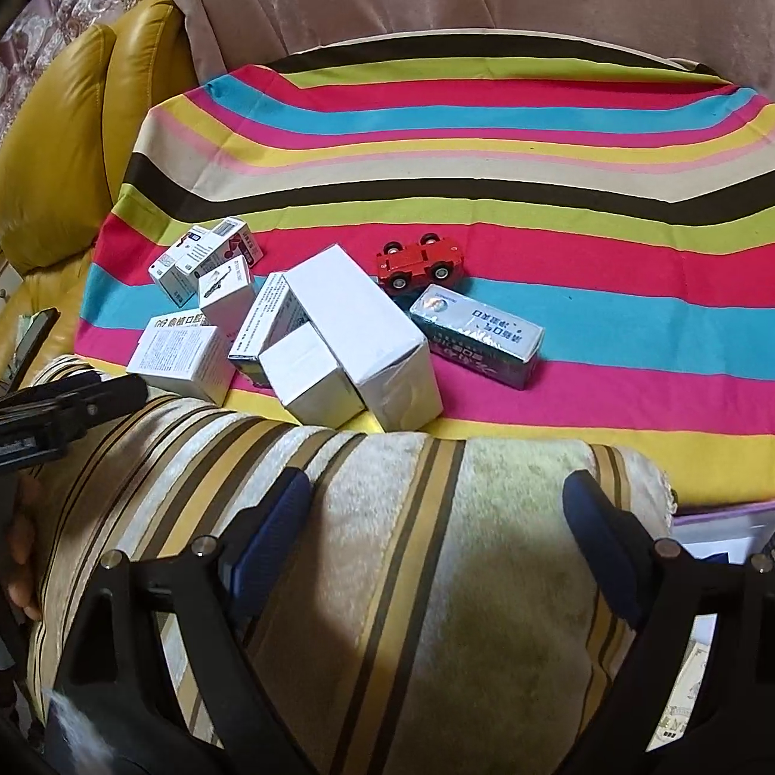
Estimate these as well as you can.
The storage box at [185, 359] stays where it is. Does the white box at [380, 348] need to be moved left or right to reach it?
Left.

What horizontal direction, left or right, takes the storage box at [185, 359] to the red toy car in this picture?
Right.

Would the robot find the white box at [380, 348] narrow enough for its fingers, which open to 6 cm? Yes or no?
Yes.

